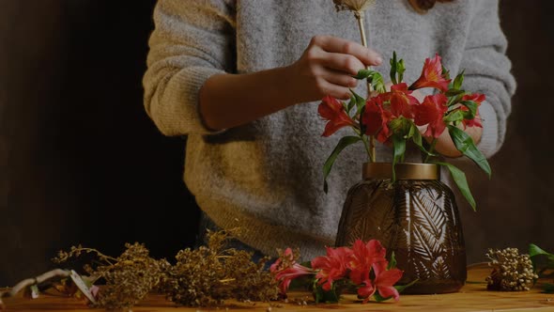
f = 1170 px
Give the depth of the flower arrangement at x=408, y=117 relative to the camera. -> 1.84m
Give the depth of the flower stem at x=363, y=41 relative to the camera. -> 1.97m
Give the depth of the brown glass vase at x=408, y=224 relative to the camera. -> 1.86m
Give the depth of point x=158, y=184 relative to the camera. -> 2.86m
Give the depth of point x=45, y=126 relative to the camera. -> 2.68m
Give the depth of point x=171, y=77 relative to the camera. -> 2.39m
How far away from the viewer does point x=75, y=103 sit? -> 2.73m
Distance of the brown glass vase at x=408, y=224 relative to point x=45, y=126? -> 1.12m
